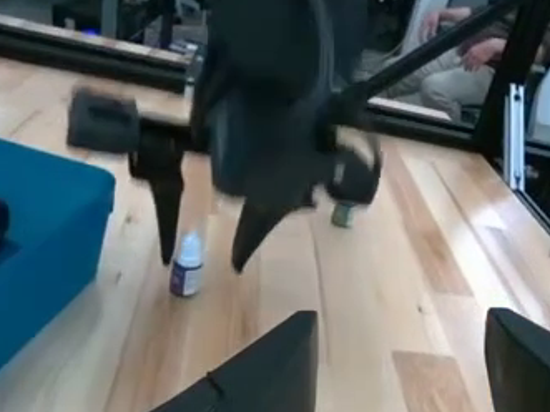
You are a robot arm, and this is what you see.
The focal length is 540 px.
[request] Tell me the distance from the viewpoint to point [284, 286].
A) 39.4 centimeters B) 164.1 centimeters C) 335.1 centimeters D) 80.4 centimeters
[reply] A
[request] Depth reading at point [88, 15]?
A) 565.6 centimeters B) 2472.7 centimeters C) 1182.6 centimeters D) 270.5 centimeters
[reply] D
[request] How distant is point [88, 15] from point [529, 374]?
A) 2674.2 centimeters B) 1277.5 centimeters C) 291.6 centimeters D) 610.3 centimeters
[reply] C
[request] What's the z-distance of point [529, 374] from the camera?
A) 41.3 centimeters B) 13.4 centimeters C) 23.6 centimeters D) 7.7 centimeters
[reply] D
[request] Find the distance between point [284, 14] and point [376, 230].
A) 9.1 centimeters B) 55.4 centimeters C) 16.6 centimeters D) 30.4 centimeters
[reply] D
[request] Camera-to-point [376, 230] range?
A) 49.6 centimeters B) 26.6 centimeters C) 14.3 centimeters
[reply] A
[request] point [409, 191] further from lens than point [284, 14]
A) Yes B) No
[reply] A
